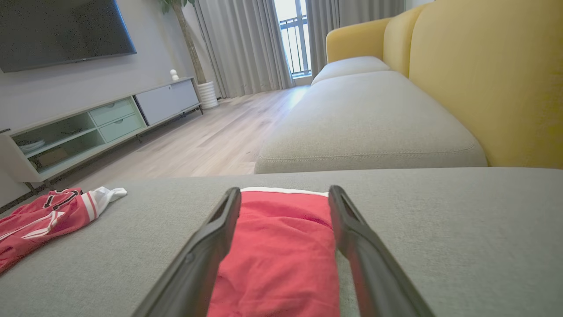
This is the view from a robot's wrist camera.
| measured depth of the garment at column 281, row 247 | 185 millimeters. |
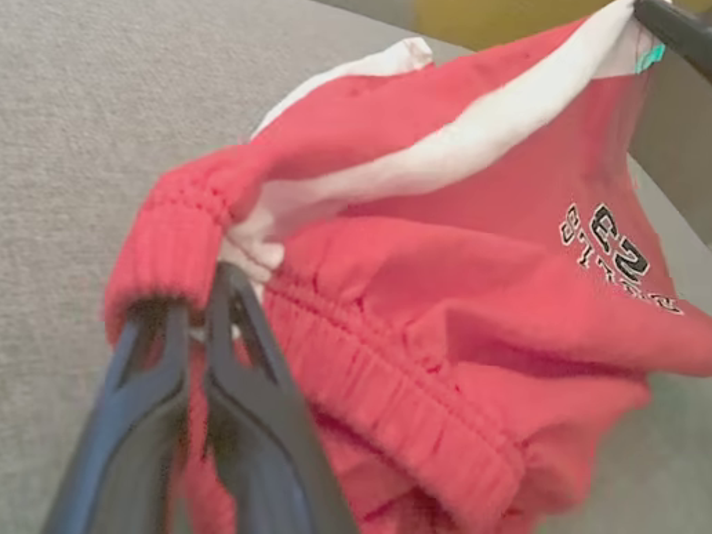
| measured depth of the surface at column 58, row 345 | 148 millimeters. |
